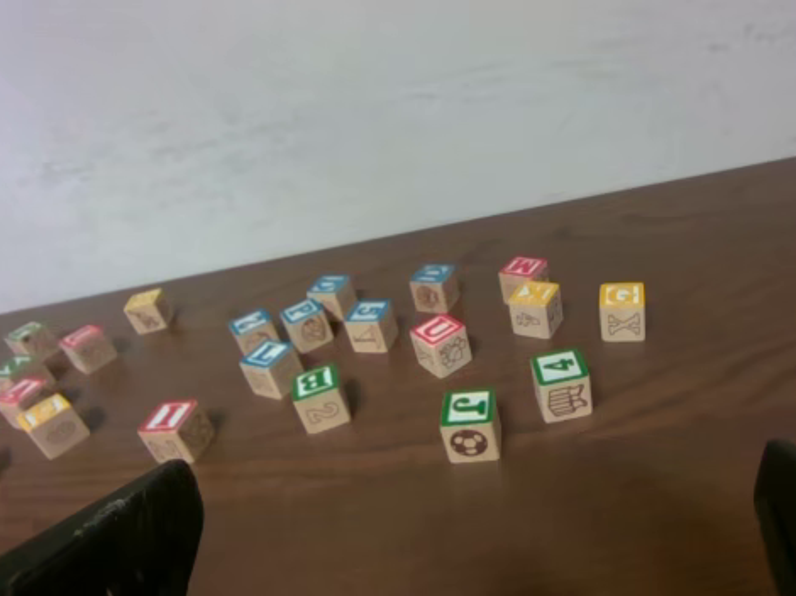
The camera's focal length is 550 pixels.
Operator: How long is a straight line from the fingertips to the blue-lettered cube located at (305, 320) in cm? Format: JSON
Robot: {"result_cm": 37.1}
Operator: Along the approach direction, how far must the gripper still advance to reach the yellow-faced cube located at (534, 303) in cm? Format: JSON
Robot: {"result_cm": 28.9}
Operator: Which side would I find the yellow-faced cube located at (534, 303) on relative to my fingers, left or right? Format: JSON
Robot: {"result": "right"}
